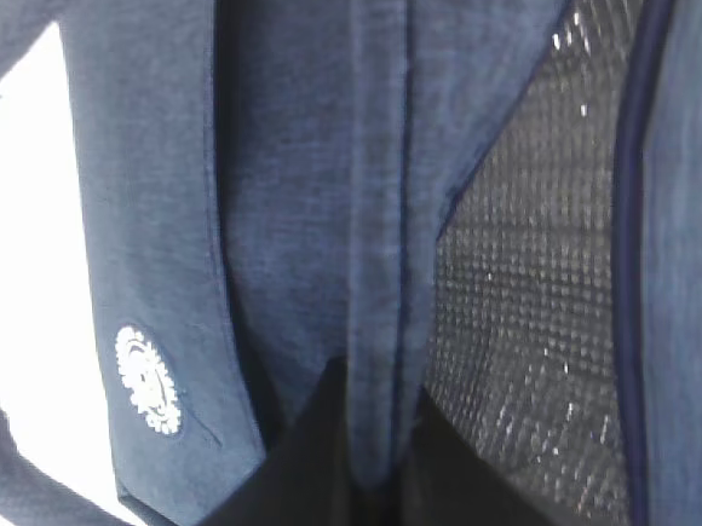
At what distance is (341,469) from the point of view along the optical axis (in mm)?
81

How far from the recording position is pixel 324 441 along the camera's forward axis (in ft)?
0.28

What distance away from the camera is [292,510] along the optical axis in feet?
0.23

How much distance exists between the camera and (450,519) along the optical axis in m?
0.07

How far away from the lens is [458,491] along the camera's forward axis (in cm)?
7.4

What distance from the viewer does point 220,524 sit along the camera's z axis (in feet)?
0.22

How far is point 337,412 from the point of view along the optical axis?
0.312 ft

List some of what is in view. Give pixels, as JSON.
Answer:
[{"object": "navy bag", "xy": [286, 192]}, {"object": "small white logo", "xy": [148, 380]}]

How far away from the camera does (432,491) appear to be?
0.243 feet
